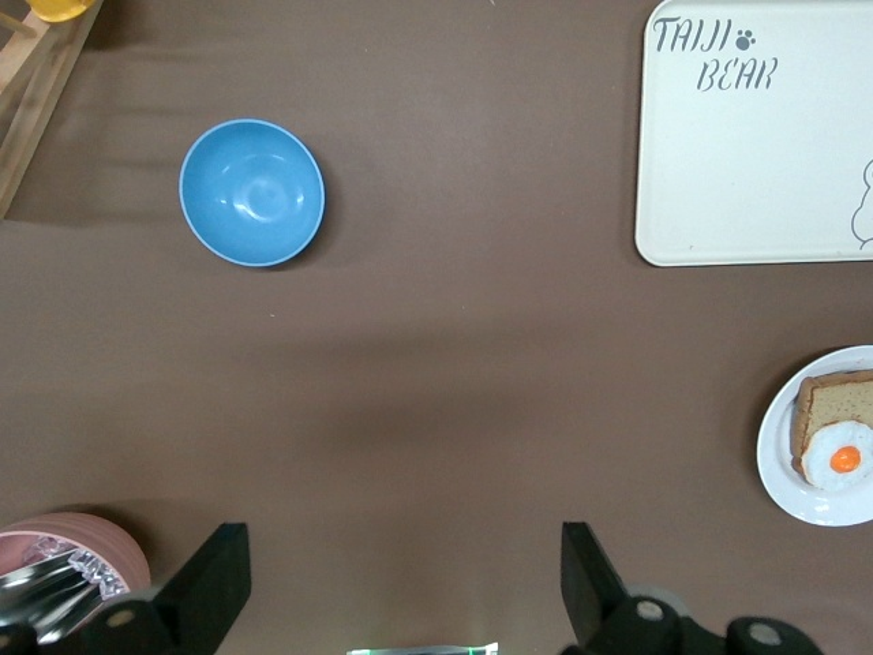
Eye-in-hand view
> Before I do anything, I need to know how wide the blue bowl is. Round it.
13cm
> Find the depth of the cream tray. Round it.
56cm
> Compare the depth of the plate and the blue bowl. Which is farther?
the plate
